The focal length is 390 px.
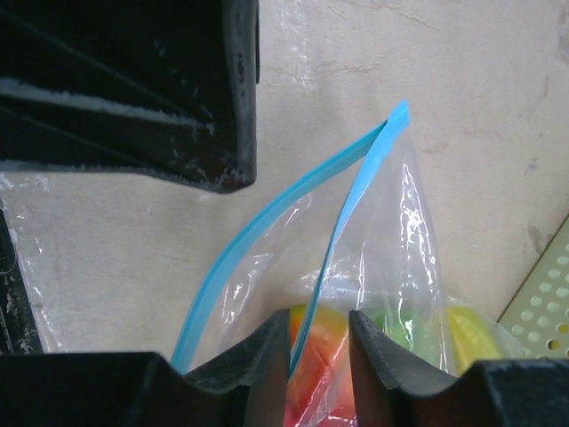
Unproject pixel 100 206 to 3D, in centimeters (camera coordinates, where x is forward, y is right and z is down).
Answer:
(21.0, -9.4, -0.3)

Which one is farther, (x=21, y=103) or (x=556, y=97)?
(x=556, y=97)

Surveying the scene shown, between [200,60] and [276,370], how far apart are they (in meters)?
0.072

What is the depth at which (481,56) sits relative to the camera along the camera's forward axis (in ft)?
0.926

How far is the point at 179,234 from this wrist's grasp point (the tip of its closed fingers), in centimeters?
11.0

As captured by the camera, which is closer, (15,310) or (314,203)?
(15,310)

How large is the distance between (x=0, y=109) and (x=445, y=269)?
0.291 m

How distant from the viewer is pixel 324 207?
25.1 centimetres

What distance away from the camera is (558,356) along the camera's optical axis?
257 mm

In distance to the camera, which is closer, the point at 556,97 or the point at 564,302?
the point at 564,302

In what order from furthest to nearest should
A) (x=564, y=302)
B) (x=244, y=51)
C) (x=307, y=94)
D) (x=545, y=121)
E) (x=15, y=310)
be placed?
(x=545, y=121) > (x=564, y=302) > (x=307, y=94) > (x=15, y=310) > (x=244, y=51)

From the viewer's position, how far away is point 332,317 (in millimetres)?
230

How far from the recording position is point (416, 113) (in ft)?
0.879

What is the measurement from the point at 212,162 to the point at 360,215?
0.608 feet

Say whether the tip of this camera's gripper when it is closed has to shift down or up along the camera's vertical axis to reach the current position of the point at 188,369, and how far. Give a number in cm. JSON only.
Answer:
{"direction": "down", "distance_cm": 5.5}

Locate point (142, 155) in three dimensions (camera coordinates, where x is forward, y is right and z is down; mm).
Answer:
(83, -29, -12)

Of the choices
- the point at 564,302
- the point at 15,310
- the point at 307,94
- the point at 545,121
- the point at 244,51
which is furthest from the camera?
the point at 545,121

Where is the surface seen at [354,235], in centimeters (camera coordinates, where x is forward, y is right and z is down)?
(26.0, 4.8, 1.5)

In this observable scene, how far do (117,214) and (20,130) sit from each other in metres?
0.151

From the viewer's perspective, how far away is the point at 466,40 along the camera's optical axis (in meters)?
0.276

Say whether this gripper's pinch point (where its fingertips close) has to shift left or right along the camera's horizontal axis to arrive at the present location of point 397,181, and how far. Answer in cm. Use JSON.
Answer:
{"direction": "right", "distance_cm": 6.7}

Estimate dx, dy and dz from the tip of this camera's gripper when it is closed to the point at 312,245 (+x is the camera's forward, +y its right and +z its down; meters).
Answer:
(0.106, 0.005, -0.017)

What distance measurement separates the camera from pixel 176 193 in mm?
221

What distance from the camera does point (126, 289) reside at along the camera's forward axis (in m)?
0.219

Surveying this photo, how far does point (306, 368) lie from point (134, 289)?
104 millimetres

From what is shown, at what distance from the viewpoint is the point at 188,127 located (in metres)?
0.076

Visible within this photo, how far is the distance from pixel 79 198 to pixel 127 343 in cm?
8.3
